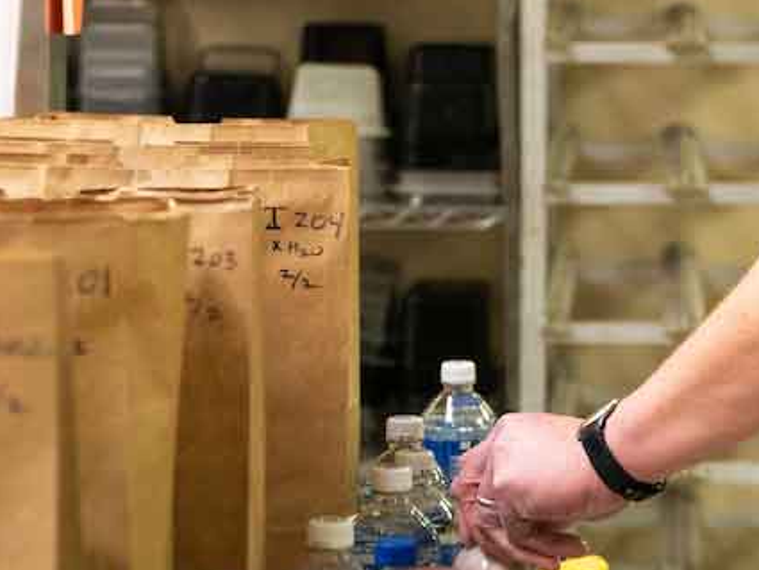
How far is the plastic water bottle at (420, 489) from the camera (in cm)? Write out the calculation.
Edges: (388, 417), (448, 561)
True size ≈ 14.7 cm
Size in the image = √((448 - 388)² + (561 - 417)²) = 156 px
Focal length ≈ 2100 px
Depth = focal length · true size / size in the image = 2100 · 14.7 / 156 = 197.9 cm
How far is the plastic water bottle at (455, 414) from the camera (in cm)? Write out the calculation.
Edges: (476, 365), (439, 469)
True size ≈ 11.1 cm
Size in the image = √((476 - 439)² + (469 - 365)²) = 110 px
Depth = focal length · true size / size in the image = 2100 · 11.1 / 110 = 211.9 cm
